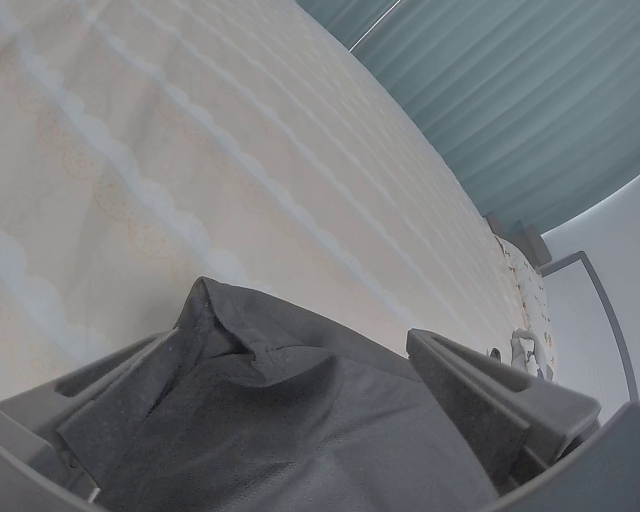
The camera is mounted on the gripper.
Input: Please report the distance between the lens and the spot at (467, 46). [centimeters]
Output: 85.8 centimeters from the camera.
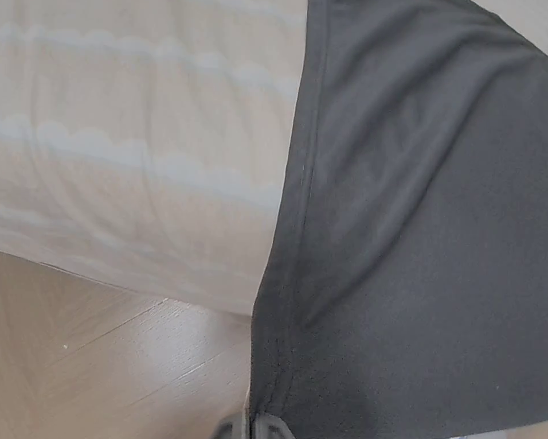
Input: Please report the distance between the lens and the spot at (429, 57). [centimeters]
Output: 22.4 centimeters from the camera.
